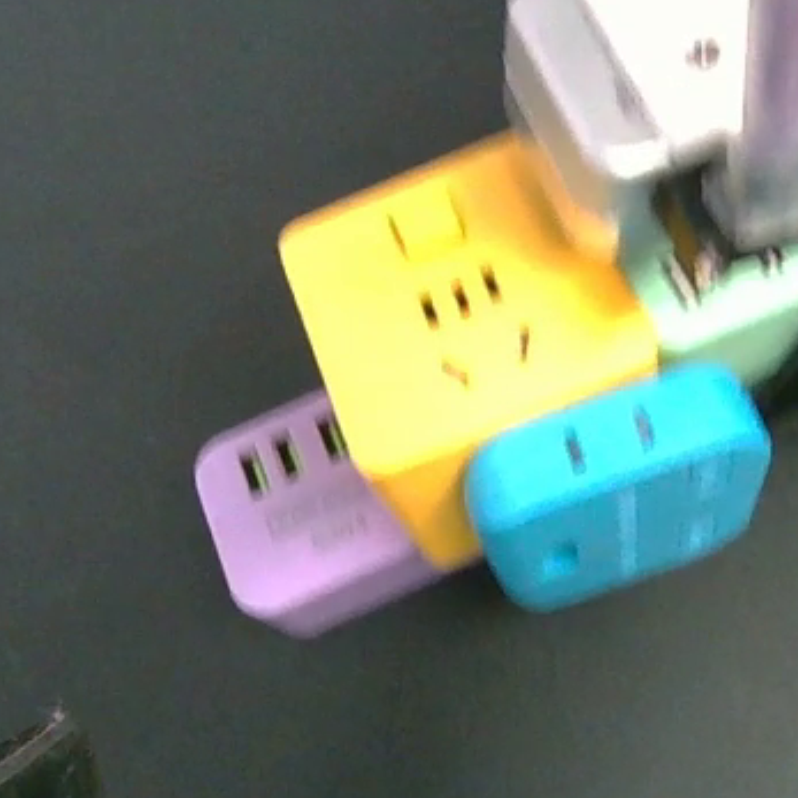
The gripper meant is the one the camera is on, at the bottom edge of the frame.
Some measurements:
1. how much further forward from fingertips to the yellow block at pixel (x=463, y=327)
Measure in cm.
8.8
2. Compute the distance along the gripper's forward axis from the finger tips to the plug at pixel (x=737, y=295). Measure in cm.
8.8
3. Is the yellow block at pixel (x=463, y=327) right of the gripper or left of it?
left
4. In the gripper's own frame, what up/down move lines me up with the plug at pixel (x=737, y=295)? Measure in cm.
3.0 up
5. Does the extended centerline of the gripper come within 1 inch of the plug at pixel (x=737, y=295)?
no
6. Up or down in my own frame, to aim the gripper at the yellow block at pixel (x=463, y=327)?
up
